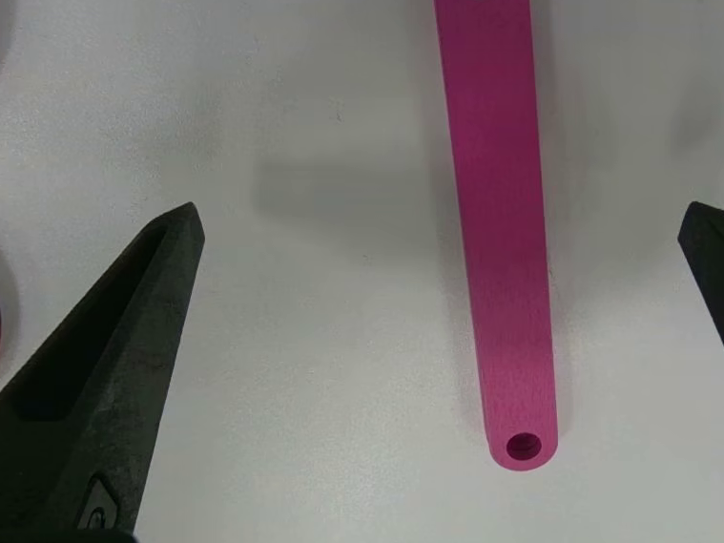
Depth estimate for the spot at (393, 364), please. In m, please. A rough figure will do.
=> 0.16
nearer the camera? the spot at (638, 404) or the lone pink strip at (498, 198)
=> lone pink strip at (498, 198)
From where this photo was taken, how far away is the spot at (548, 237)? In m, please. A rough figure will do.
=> 0.14
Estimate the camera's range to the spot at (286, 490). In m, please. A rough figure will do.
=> 0.18
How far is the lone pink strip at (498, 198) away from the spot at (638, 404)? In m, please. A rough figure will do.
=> 0.07
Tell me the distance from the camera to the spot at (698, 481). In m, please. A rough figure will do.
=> 0.17
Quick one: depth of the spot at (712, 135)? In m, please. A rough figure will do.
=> 0.13
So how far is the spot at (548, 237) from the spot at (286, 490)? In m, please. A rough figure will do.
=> 0.10
